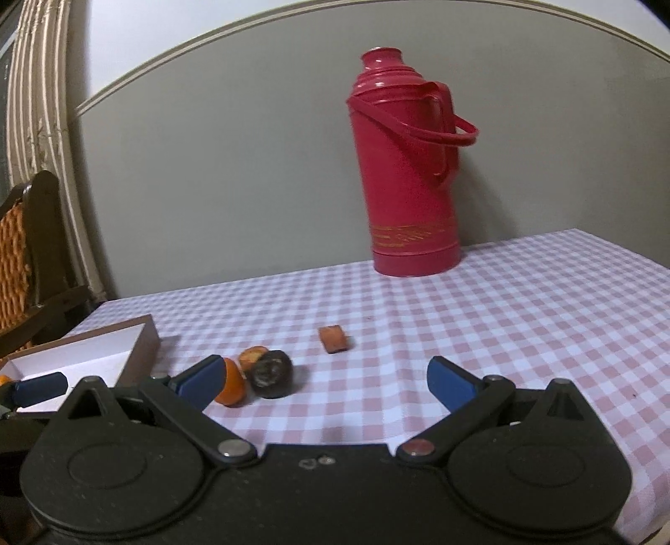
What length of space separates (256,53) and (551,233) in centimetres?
69.2

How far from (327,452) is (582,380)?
232 millimetres

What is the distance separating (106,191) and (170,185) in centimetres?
20.9

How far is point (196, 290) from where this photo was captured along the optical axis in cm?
59.3

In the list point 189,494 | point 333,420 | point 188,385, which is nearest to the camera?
point 189,494

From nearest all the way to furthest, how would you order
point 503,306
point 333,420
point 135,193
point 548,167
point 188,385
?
point 188,385 < point 333,420 < point 503,306 < point 548,167 < point 135,193

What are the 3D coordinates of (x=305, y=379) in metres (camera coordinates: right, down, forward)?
(-0.019, 0.084, 0.268)

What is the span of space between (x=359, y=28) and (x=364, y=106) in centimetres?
25.7

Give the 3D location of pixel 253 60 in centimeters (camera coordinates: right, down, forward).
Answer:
(-14.5, -43.8, 48.8)

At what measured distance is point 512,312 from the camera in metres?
0.294

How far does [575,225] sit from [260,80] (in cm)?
71.7

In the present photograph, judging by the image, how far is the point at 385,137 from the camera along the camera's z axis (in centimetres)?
38.8

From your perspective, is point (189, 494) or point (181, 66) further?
point (181, 66)

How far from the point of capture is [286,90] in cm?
50.5

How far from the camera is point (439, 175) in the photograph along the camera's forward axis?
0.396 metres

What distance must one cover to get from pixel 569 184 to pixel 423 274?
41.9cm

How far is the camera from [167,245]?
24.92 inches

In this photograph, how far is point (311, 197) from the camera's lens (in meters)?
0.568

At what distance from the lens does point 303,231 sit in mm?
590

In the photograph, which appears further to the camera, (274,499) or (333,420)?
(333,420)

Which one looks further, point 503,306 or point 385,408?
point 503,306

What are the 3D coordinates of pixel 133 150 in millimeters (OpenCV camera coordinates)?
(-443, -305, 569)

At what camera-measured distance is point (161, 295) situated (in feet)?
1.987
